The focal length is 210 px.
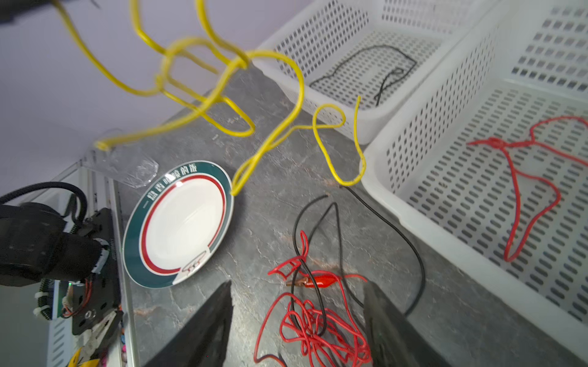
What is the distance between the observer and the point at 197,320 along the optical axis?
71 mm

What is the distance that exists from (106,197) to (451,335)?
0.624 meters

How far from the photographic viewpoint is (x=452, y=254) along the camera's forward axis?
0.491 feet

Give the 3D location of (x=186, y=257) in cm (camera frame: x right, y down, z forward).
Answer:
(-17.0, 11.7, 31.6)

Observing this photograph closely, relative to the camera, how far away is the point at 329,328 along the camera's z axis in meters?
0.233

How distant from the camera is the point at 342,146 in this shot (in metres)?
0.347

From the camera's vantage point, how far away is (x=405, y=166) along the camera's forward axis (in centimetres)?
25.7

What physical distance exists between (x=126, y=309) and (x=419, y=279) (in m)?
0.408

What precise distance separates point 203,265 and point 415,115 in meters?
0.338

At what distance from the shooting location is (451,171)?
0.274m

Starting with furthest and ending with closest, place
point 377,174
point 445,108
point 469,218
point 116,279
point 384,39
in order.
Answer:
point 384,39, point 116,279, point 445,108, point 469,218, point 377,174

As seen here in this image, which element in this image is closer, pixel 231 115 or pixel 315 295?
pixel 315 295

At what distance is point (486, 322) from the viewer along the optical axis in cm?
20.3

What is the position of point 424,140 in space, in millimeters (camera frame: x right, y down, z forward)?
(162, -43, 262)

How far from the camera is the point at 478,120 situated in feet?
0.979

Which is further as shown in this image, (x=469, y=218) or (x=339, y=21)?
(x=339, y=21)

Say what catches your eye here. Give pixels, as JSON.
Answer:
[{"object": "black cable", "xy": [411, 245]}]

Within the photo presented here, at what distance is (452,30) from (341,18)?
0.678 ft
